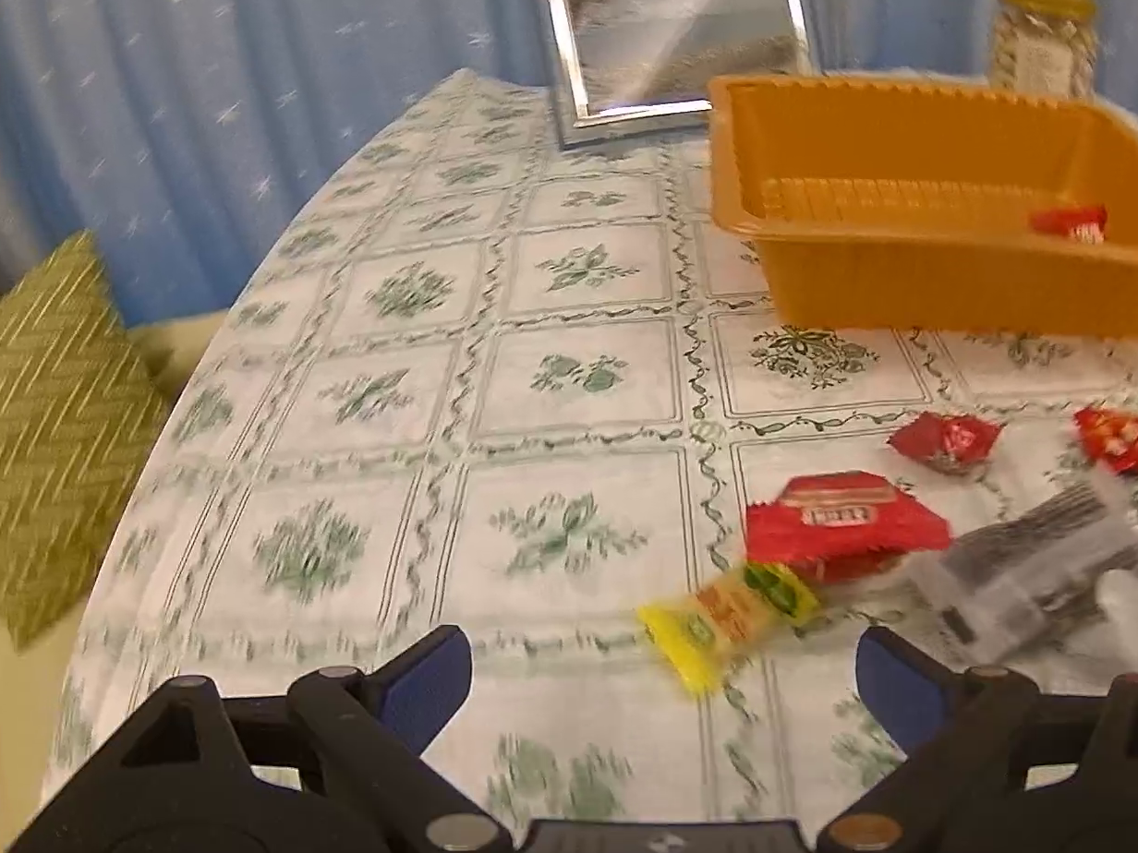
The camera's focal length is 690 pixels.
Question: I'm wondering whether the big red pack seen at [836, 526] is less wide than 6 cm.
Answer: yes

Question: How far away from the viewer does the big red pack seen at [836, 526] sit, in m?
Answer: Around 0.168 m.

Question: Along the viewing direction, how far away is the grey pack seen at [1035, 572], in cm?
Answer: It's roughly 17.5 cm from the lens.

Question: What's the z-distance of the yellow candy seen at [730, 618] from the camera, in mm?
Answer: The yellow candy seen at [730, 618] sits about 188 mm away.

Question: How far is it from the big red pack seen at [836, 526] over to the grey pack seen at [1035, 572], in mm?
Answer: They're about 65 mm apart.

